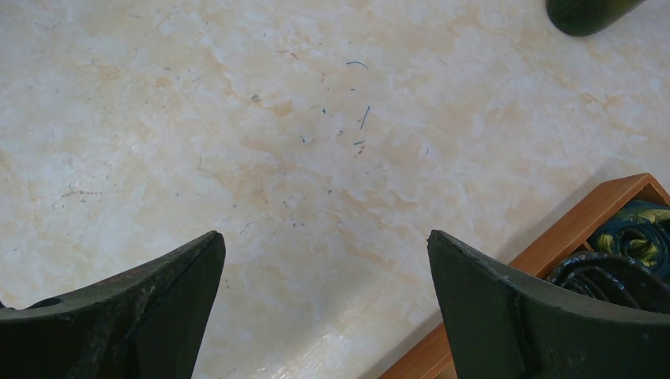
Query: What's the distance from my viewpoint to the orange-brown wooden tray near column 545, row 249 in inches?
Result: Approximately 11.2 in
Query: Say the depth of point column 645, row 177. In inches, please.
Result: Approximately 11.1 in
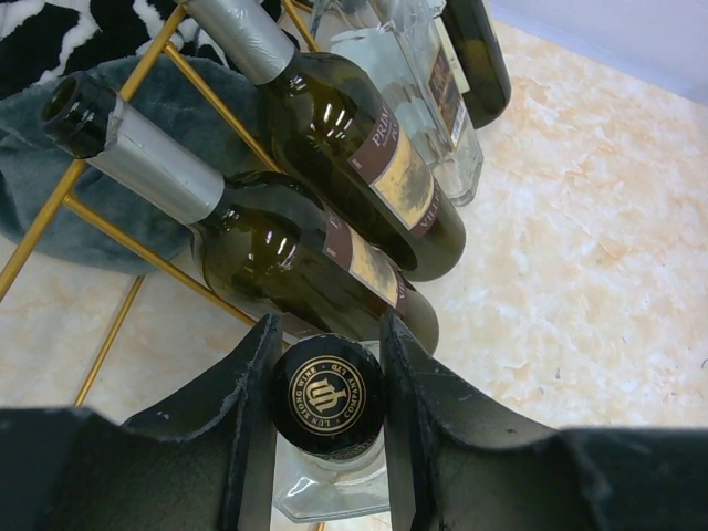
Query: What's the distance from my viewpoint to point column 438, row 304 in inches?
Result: Approximately 17.1 in
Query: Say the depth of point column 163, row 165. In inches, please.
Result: Approximately 7.4 in
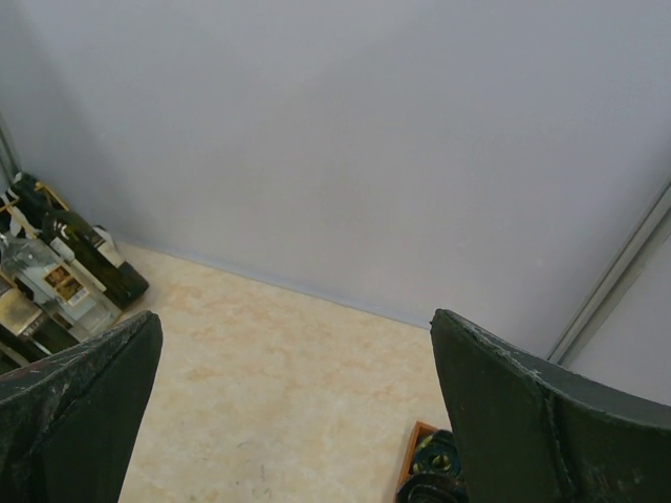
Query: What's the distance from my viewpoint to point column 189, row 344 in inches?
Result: Approximately 32.2 in
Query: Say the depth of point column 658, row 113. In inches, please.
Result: Approximately 23.3 in
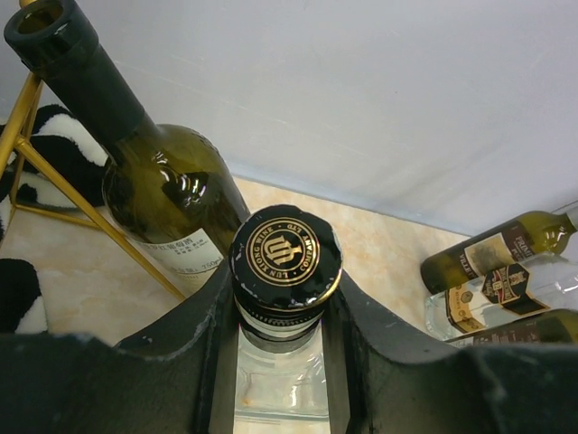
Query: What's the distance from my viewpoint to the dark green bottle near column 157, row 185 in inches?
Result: Approximately 8.1 in
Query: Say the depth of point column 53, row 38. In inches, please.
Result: Approximately 5.4 in
